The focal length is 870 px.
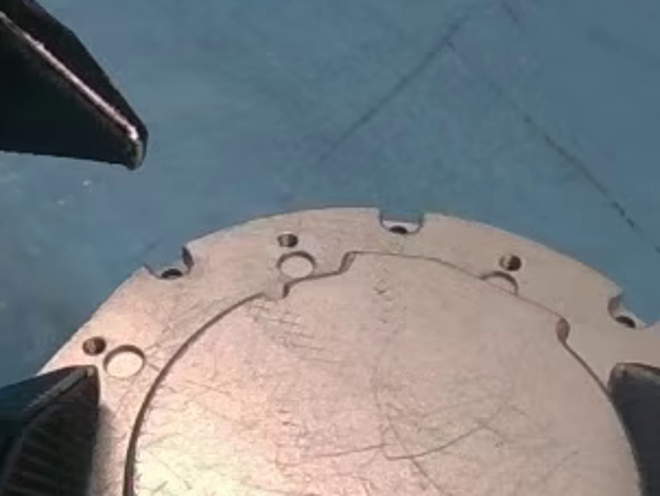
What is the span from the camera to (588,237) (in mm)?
196

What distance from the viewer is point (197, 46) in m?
0.23

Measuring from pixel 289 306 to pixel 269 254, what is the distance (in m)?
0.01

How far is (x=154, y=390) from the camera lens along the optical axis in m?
0.10

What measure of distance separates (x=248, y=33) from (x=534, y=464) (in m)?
0.17

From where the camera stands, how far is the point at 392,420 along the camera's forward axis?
0.10 meters

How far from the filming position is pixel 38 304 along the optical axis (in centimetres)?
16.7

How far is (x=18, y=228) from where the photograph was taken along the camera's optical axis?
181 millimetres

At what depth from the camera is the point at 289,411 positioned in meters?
0.10

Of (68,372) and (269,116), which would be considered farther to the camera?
(269,116)

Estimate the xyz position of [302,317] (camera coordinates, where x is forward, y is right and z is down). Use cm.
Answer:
(10.5, -0.3, 0.9)

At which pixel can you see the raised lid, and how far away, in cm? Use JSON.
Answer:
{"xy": [383, 492], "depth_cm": 8.9}

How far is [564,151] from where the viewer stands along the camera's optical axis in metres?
0.22

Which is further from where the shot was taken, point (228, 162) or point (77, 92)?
point (228, 162)

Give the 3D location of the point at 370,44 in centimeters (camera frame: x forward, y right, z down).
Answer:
(24.2, 1.1, -5.5)

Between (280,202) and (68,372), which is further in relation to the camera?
(280,202)
